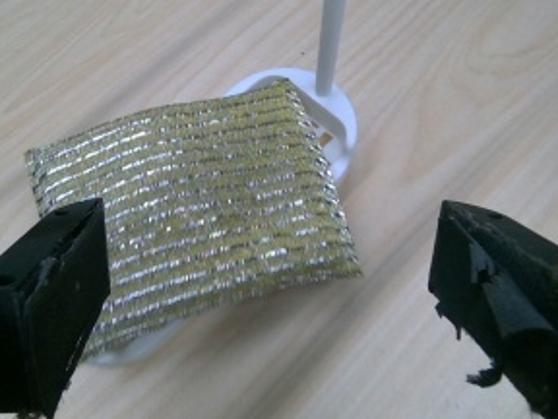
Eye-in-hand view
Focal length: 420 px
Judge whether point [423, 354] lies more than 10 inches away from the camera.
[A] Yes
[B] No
[B] No

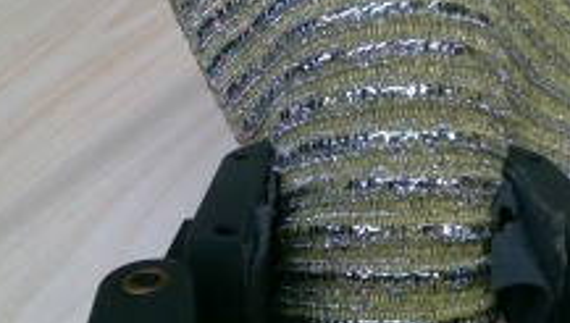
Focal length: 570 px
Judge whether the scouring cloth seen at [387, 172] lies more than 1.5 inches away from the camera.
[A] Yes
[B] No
[A] Yes

